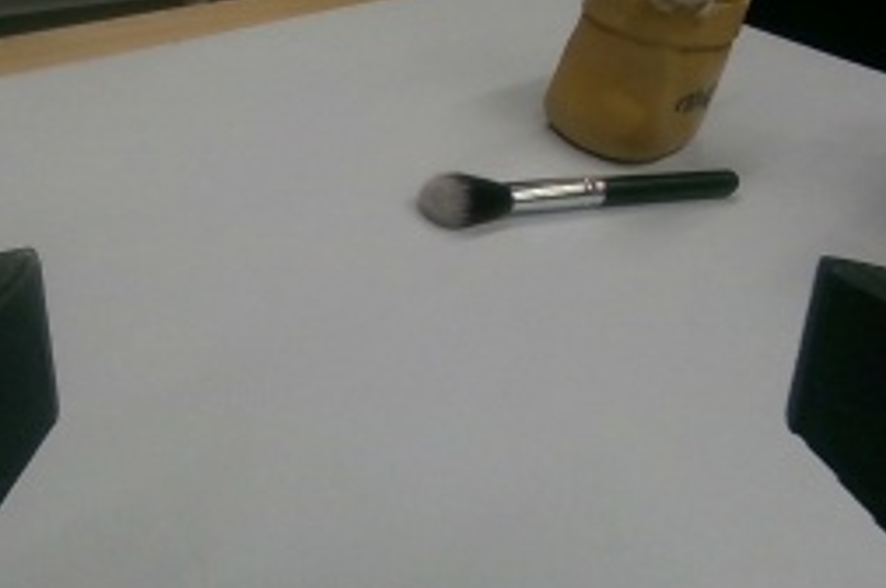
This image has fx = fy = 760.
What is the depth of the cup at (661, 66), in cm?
35.2
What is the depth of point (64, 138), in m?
0.34
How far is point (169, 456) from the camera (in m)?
0.21
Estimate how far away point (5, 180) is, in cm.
30.6
